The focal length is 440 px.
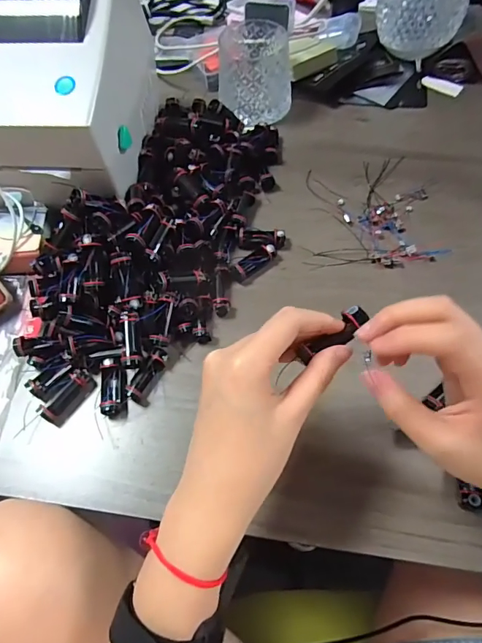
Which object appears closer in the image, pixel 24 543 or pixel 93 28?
pixel 24 543

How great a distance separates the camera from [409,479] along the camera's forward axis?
13.15 inches

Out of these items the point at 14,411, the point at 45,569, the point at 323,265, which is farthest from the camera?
the point at 323,265

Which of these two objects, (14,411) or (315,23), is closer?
(14,411)

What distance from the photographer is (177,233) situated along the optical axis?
16.00 inches

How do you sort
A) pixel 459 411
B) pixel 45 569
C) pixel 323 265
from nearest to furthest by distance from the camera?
pixel 459 411
pixel 45 569
pixel 323 265

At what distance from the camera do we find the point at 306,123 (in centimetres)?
53.7

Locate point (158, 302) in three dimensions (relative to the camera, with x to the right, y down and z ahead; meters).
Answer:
(-0.074, -0.017, 0.391)

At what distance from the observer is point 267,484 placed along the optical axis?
0.777 feet

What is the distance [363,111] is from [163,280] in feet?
1.143

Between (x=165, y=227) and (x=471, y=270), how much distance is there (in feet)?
0.959

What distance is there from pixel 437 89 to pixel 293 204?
0.865 feet

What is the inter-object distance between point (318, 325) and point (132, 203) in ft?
0.802

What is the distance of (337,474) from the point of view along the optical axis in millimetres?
341

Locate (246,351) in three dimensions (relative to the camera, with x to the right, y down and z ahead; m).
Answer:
(0.003, 0.017, 0.238)

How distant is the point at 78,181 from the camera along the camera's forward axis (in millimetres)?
406

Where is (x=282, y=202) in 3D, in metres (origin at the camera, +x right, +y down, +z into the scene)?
(0.045, -0.129, 0.470)

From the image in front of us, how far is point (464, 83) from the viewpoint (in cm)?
54.6

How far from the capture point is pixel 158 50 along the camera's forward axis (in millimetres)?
611

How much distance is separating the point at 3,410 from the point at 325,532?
285 millimetres

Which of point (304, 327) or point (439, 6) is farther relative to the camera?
point (439, 6)

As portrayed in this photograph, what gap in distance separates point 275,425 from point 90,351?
0.210 m

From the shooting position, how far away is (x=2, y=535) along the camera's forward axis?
28.7 cm
